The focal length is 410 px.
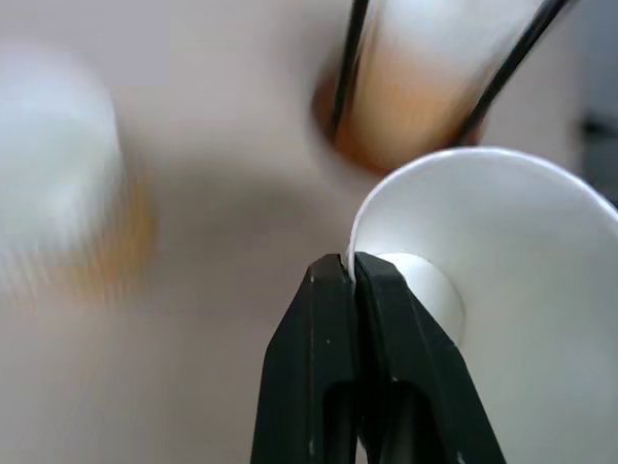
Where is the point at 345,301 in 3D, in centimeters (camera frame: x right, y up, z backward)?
(0.6, -1.2, -7.1)

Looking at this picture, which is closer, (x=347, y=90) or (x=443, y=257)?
(x=443, y=257)

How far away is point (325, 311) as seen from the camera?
0.07 m

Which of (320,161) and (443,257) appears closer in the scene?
(443,257)

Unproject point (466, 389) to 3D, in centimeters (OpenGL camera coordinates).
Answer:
(2.3, -2.3, -5.9)

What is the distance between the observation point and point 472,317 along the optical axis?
0.485 ft

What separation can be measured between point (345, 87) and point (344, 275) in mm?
172

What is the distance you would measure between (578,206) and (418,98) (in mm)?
127

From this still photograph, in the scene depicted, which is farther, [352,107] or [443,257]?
[352,107]

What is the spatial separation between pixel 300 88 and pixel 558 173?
0.21 m

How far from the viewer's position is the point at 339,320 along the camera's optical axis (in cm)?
6.7

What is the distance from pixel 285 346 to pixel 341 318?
10 mm

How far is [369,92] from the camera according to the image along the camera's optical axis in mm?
218

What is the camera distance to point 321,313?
68 millimetres

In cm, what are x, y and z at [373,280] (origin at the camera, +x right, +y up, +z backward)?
(1.2, -0.9, -7.5)

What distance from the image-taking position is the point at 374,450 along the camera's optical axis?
0.217ft

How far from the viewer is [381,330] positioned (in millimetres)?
65

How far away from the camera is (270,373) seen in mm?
62

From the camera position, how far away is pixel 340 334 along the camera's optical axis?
6.5cm

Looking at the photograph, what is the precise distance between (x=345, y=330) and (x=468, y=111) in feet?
0.58
